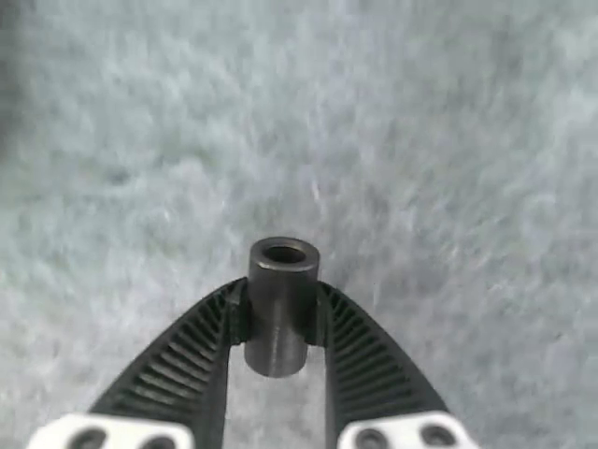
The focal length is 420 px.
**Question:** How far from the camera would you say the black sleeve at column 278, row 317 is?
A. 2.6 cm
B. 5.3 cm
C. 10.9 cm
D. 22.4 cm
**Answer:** C.

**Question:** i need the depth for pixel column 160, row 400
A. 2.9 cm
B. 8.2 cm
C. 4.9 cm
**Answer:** B.

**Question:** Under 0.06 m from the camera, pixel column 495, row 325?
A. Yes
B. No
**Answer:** B.

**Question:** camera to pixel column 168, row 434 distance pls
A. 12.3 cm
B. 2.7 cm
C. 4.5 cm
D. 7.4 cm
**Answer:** D.

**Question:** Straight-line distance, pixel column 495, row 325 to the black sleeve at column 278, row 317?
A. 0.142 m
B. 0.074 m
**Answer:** B.

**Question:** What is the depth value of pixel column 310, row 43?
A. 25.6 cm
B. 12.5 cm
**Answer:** B.

